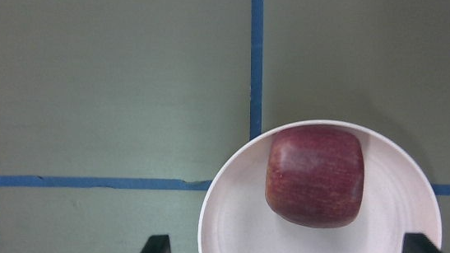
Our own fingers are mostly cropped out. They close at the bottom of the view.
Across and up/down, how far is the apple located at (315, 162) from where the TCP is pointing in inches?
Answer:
Right: 1 inch and up: 1 inch.
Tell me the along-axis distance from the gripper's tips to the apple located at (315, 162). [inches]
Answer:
4 inches.
